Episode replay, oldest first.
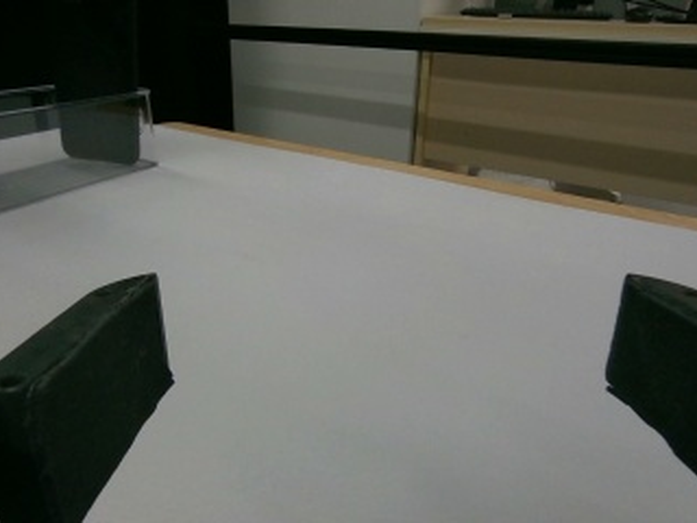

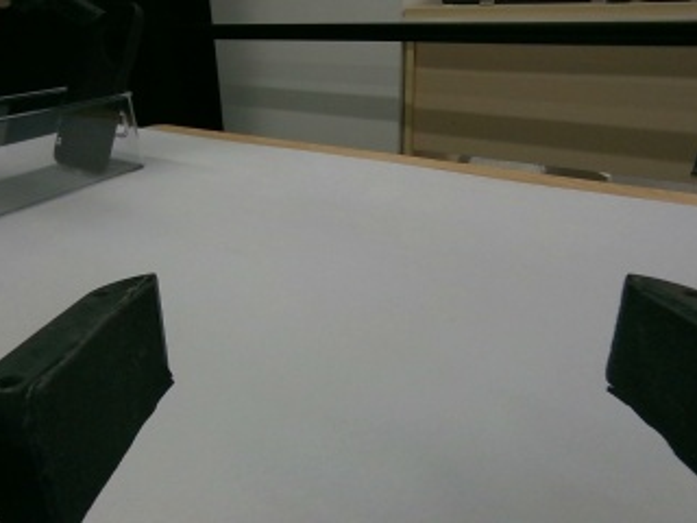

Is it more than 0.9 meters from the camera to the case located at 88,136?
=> No.
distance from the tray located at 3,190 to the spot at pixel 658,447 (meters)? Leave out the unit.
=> 0.454
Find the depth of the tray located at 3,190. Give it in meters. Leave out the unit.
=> 0.373
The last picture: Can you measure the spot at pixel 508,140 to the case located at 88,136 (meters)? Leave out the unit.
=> 1.244
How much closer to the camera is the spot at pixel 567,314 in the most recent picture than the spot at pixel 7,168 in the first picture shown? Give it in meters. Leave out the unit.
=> 0.123
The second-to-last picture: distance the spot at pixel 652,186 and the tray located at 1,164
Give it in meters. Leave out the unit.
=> 1.408
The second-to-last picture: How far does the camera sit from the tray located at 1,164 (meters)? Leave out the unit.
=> 0.359
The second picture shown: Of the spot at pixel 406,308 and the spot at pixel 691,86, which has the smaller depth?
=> spot at pixel 406,308
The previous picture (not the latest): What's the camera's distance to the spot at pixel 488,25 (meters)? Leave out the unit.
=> 1.300
